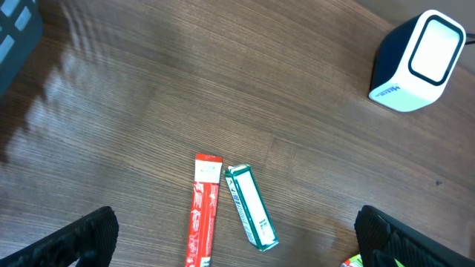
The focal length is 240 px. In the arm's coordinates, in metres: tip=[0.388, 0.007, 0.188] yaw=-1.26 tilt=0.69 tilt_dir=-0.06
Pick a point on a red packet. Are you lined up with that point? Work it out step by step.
Red packet: pixel (208, 163)
Spot straight below the gripper: (188, 190)
Gap right in the picture ≈ 0.023 m
Gap up in the picture ≈ 0.033 m
Picture right, in the arm's axes = (cos(yaw), sin(yaw)) = (cos(-1.26), sin(-1.26)) = (0.306, -0.952)
Picture up, in the arm's axes = (-sin(yaw), cos(yaw)) = (0.952, 0.306)
Move = gap right × picture right + gap up × picture up = 0.023 × (0.306, -0.952) + 0.033 × (0.952, 0.306) = (0.038, -0.012) m
New position = tip + move = (0.388, 0.007) + (0.038, -0.012) = (0.426, -0.005) m
Distance to move = √(0.038² + (-0.012)²) = 0.040 m
Lined up (within 0.02 m)? 0.040 ≥ 0.02, so no
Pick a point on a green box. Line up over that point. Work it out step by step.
Green box: pixel (257, 225)
Spot straight below the gripper: (188, 190)
Gap right in the picture ≈ 0.075 m
Gap up in the picture ≈ -0.036 m
Picture right, in the arm's axes = (cos(yaw), sin(yaw)) = (cos(-1.26), sin(-1.26)) = (0.306, -0.952)
Picture up, in the arm's axes = (-sin(yaw), cos(yaw)) = (0.952, 0.306)
Move = gap right × picture right + gap up × picture up = 0.075 × (0.306, -0.952) + (-0.036) × (0.952, 0.306) = (-0.011, -0.082) m
New position = tip + move = (0.388, 0.007) + (-0.011, -0.082) = (0.377, -0.075) m
Distance to move = √((-0.011)² + (-0.082)²) = 0.083 m
Lined up to begin with (within 0.02 m)? 0.083 ≥ 0.02, so no
